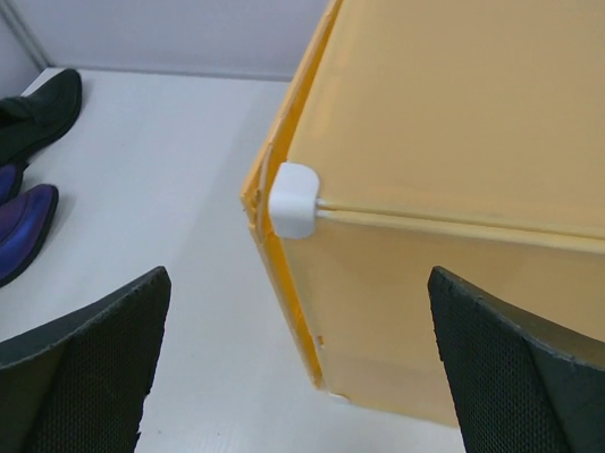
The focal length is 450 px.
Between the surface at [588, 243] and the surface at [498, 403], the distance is 11.1 centimeters.
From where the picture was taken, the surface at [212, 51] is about 85.3 centimeters away.
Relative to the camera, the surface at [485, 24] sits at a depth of 26.3 centimeters.
